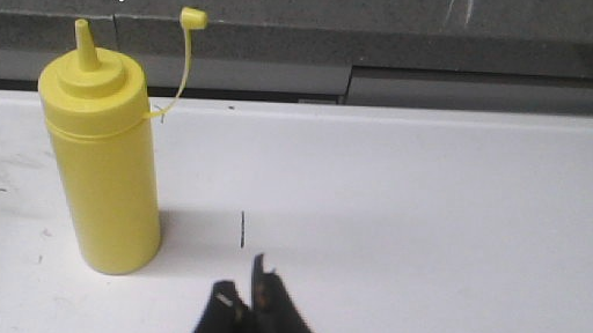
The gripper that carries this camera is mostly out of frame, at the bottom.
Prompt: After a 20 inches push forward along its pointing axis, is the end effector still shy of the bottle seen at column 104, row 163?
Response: No

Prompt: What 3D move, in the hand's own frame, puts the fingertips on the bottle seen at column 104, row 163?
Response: Left by 85 millimetres, down by 47 millimetres and forward by 221 millimetres

